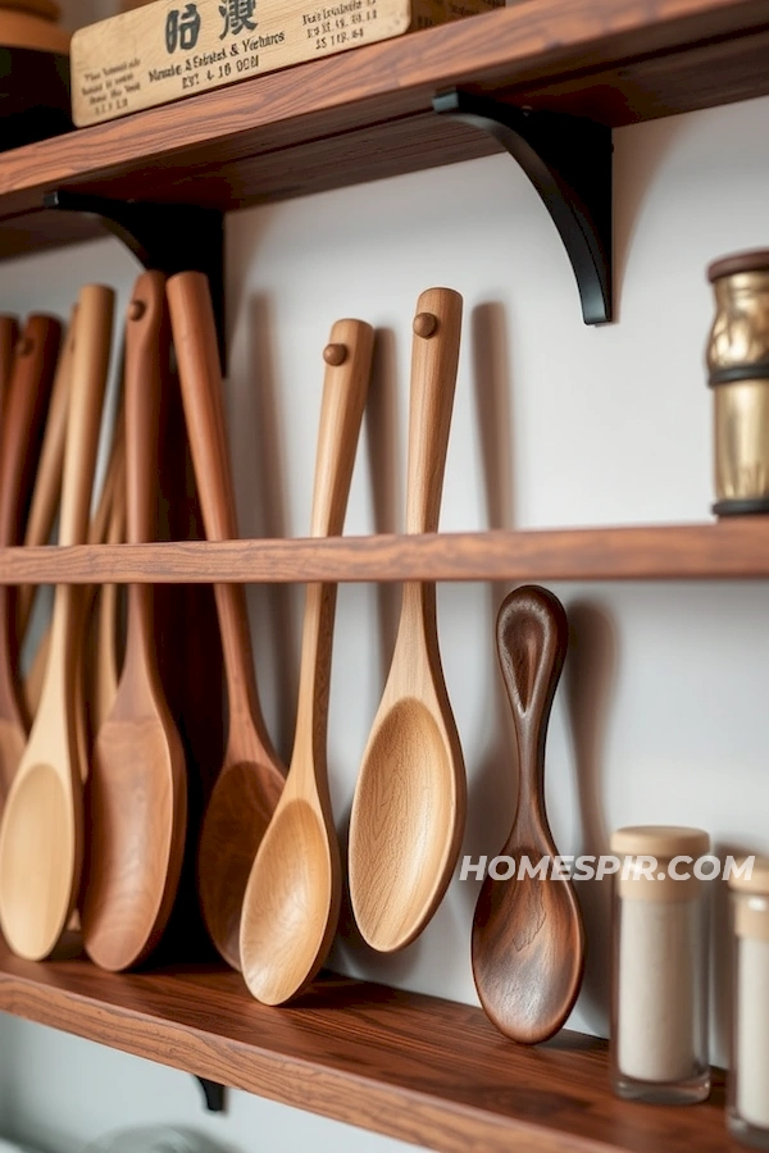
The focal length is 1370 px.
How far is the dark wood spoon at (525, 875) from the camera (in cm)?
80.8
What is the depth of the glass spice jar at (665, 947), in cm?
71.2
